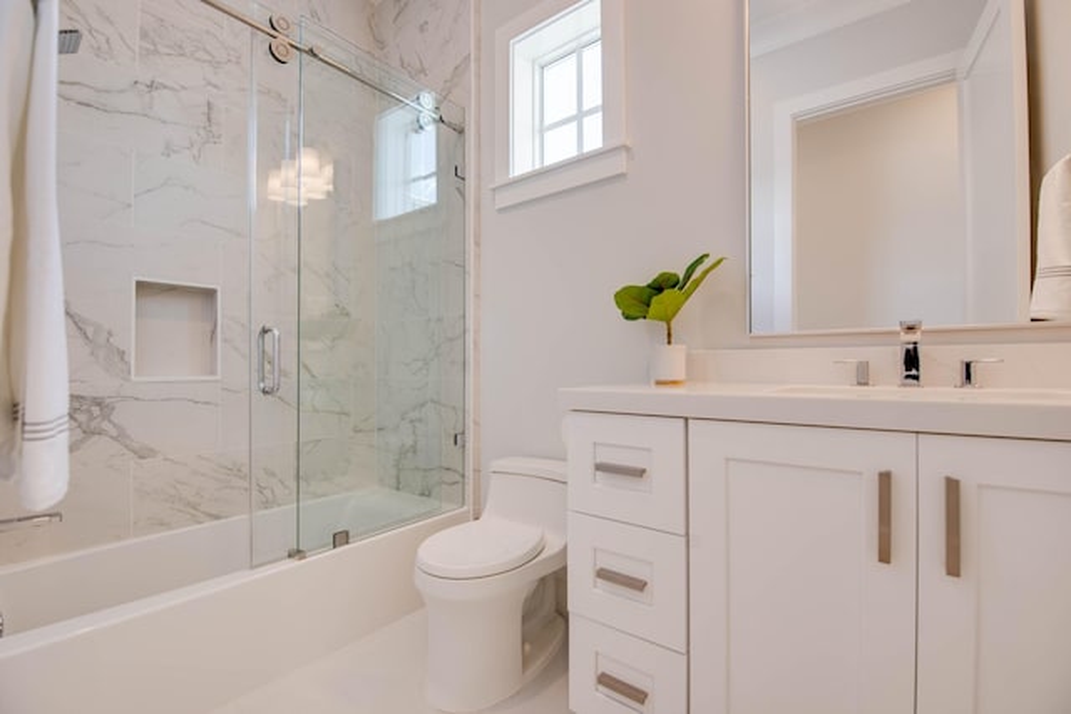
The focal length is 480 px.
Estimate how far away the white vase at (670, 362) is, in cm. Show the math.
Edges: (668, 344), (668, 385)
Real size ~ 12.1 cm
Apparent size = 385 - 344 = 41 px
Distance from the camera = focal length * real size / apparent size = 480 * 12.1 / 41 = 141.7 cm
